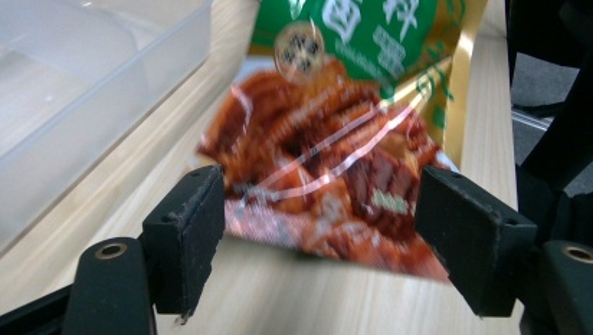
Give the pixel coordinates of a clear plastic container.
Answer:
(77, 88)

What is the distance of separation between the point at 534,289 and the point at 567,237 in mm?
290

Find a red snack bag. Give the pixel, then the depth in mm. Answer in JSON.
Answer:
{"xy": [313, 173], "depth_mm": 169}

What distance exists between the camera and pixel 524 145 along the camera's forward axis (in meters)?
1.206

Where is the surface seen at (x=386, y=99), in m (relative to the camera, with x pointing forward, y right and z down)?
(0.186, 0.053, -0.040)

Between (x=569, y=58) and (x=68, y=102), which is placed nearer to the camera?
(x=68, y=102)

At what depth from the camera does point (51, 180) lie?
0.152 meters

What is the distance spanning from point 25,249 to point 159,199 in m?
0.066

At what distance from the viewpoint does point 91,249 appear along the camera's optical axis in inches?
2.52

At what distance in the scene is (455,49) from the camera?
0.625ft

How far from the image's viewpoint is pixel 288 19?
165 millimetres

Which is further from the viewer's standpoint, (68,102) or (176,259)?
(68,102)

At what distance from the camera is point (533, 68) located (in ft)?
5.006

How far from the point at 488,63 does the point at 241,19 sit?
246 millimetres

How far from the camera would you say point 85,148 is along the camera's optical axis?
0.166m

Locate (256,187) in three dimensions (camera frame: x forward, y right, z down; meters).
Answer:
(0.163, -0.021, 0.011)

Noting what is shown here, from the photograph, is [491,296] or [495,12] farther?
[495,12]

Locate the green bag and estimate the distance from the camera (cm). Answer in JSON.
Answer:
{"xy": [363, 29], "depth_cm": 17.4}

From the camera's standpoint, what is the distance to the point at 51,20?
25.0 centimetres

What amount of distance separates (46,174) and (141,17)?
0.191 meters
